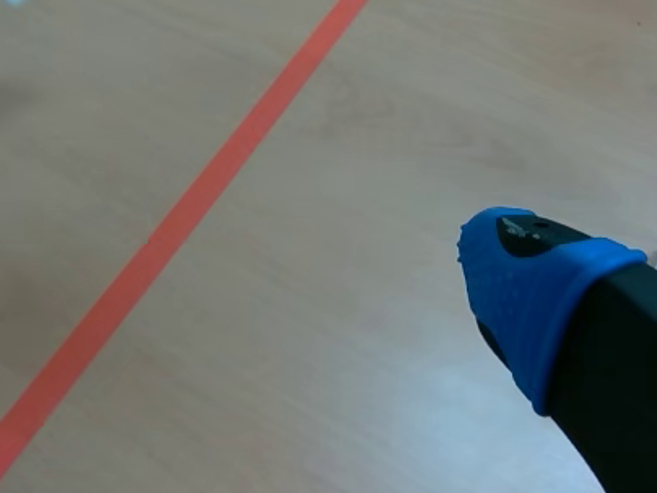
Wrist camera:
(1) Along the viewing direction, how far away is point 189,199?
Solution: 388 mm or so.
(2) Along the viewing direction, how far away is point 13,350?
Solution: 333 mm or so.
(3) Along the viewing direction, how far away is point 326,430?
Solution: 321 mm or so.
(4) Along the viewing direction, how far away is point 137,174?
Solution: 395 mm or so.
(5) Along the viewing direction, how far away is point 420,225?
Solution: 385 mm or so.
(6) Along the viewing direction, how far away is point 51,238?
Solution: 369 mm or so.
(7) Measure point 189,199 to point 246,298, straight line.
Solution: About 78 mm apart.
